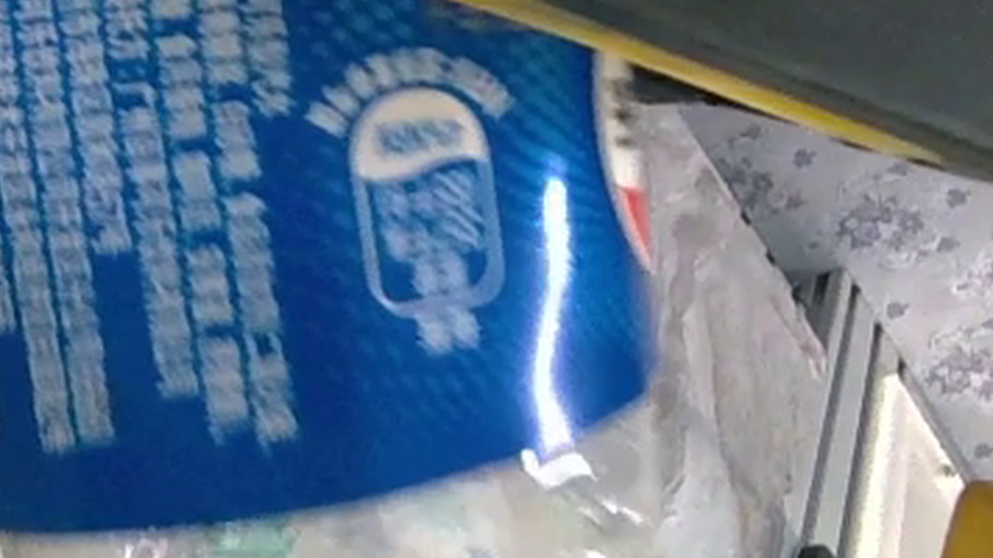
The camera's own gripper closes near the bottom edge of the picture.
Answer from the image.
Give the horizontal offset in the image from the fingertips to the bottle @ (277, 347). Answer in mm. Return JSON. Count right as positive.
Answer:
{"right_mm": -6}
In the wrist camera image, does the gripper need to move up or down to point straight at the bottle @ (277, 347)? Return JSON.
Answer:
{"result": "up"}
